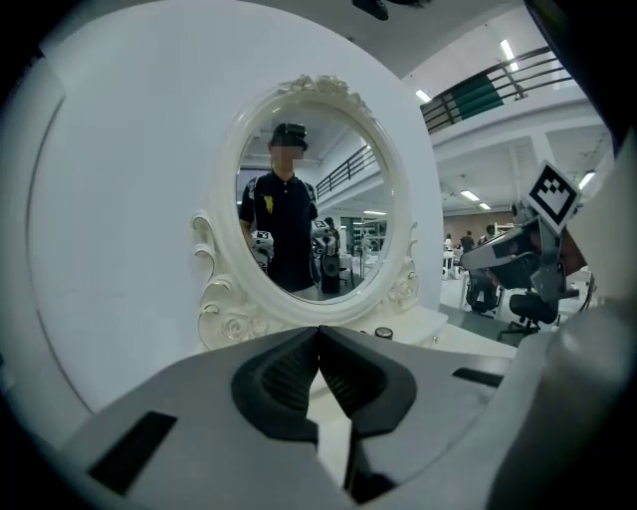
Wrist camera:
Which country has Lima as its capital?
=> Peru
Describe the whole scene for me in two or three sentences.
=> A grey gripper with black ridged fingertips points toward a white vanity with an ornate framed mirror. The mirror reflects a person in a dark shirt and cap whose face is blurred out. Behind and to the right is a bright, open indoor workspace with ceiling lights, an upper railing, chairs and a few people in the distance.
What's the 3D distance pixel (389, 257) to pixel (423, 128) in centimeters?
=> 76.3 centimetres
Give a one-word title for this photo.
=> Reflection
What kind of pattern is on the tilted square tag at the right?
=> A black and white blocky marker pattern
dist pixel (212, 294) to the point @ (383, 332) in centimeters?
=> 41.9 centimetres
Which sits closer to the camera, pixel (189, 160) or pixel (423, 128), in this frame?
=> Pixel (189, 160)
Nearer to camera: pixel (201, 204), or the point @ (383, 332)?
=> Pixel (201, 204)
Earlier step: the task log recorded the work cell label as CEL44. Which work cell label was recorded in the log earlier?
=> CEL44
